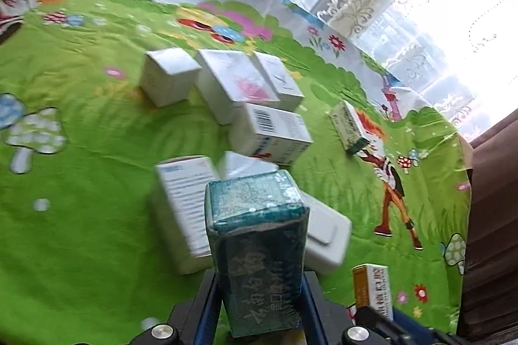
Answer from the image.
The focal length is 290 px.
1. How much distance separates the camera from the teal box (mm)?
87 mm.
2. Would you mind estimating how wide the teal box is (mm)?
30 mm.
